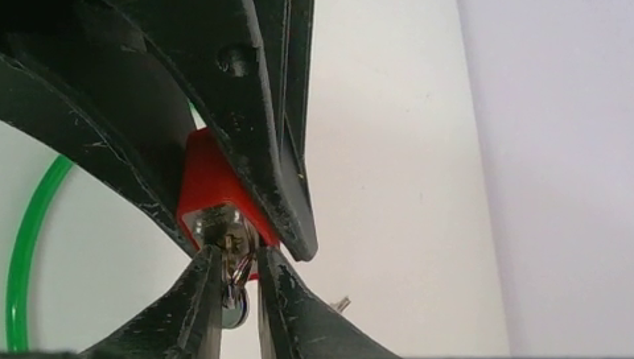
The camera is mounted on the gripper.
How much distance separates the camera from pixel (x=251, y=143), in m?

0.125 m

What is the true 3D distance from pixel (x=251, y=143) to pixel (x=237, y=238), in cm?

2.8 cm

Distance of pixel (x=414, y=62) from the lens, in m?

0.744 m

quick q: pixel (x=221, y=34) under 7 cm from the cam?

no

